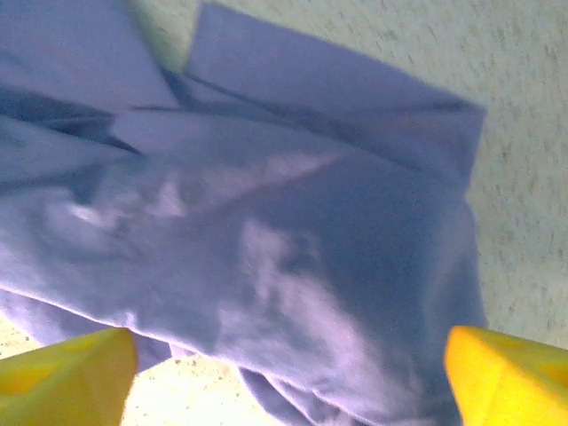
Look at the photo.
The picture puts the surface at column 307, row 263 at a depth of seventeen centimetres.
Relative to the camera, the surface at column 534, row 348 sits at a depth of eight centimetres.
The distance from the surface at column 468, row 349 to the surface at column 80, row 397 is nine centimetres.
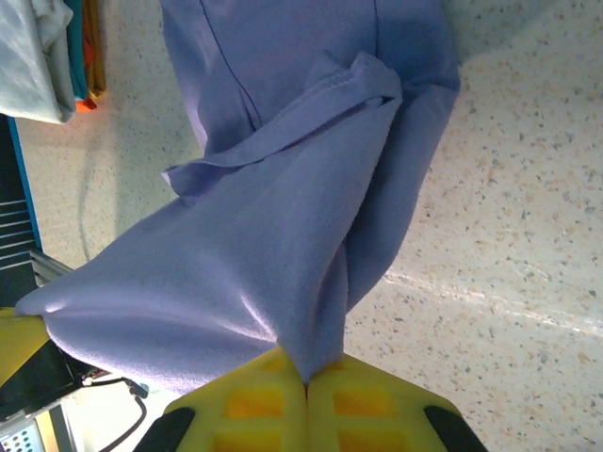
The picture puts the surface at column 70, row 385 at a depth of forty centimetres.
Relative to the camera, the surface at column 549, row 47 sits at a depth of sixteen centimetres.
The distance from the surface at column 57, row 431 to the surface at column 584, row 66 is one hundred centimetres.
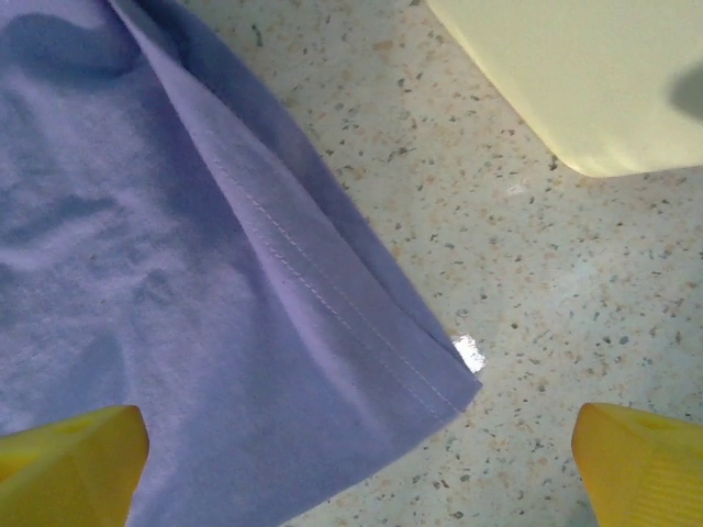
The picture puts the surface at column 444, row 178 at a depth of sixteen centimetres.
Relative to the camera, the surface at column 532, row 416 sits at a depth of seventeen centimetres.
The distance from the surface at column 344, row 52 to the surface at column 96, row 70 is nine centimetres.
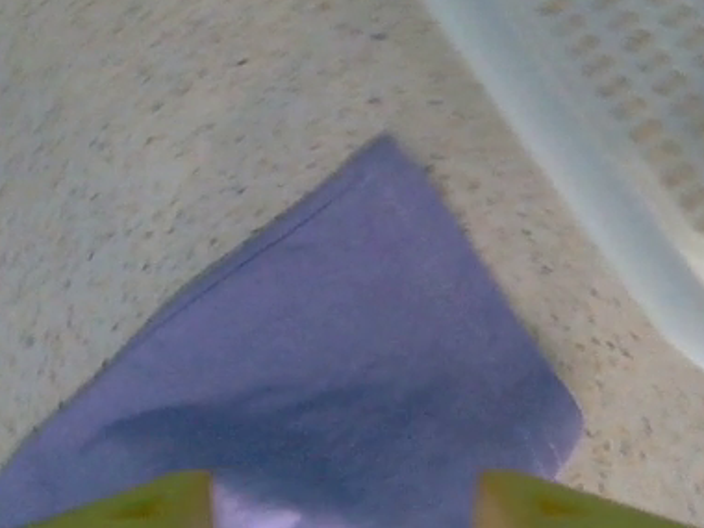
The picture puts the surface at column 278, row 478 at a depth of twenty-seven centimetres.
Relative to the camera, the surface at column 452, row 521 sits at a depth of twenty-five centimetres.
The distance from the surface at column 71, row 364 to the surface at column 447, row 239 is sixteen centimetres.
